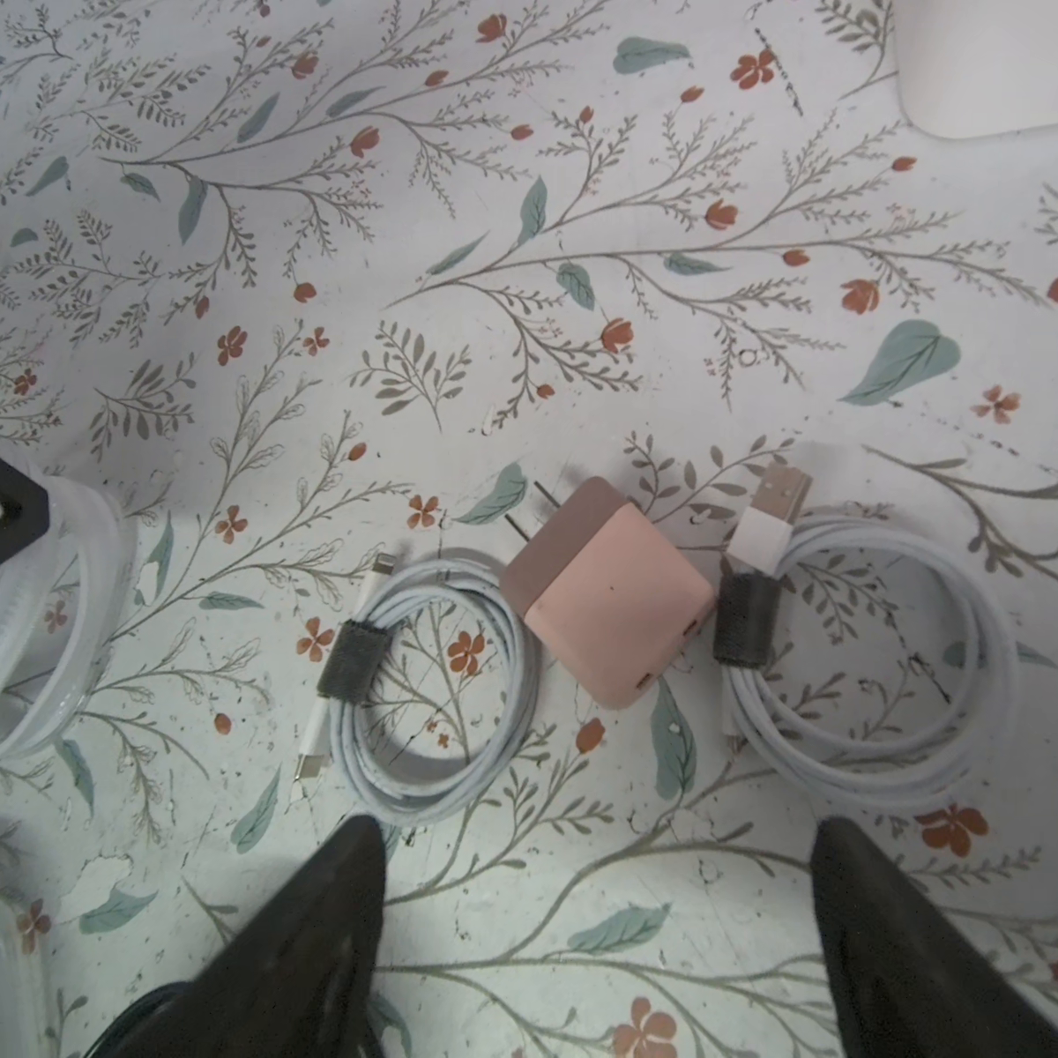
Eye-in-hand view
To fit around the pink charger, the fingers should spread 5 cm.
